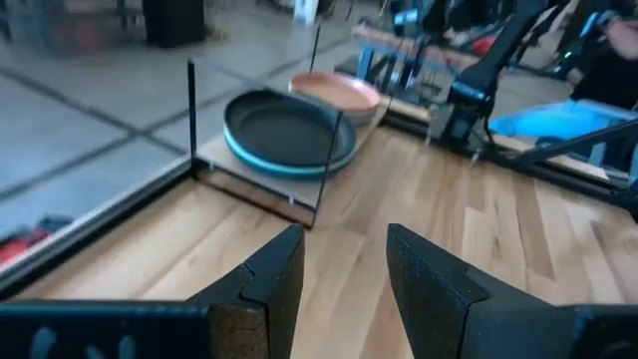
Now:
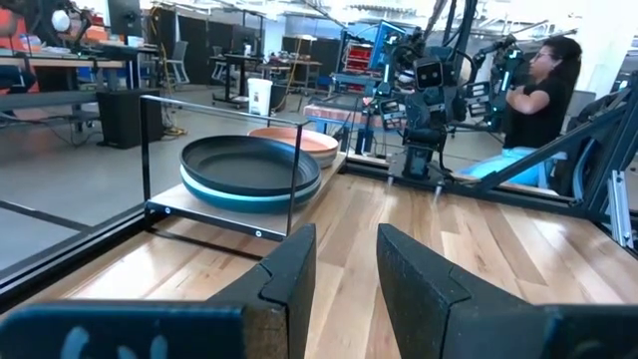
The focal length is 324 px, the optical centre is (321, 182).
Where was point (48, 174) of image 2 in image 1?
[99, 71]
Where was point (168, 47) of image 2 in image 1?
out of view
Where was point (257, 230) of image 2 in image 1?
[290, 198]
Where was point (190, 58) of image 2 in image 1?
out of view
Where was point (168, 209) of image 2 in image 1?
[212, 167]
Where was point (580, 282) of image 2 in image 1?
[590, 279]
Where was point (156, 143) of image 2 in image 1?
[198, 45]
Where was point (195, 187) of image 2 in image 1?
[235, 149]
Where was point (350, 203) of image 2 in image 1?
[382, 164]
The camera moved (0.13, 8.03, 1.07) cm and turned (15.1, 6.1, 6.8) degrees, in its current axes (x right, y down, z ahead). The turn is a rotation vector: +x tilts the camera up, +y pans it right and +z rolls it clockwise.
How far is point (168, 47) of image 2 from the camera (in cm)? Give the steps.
In image 1: out of view, so can't triangulate
Depth ≈ 438.7 cm
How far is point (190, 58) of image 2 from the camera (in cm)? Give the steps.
In image 1: out of view, so can't triangulate
Depth ≈ 458.4 cm
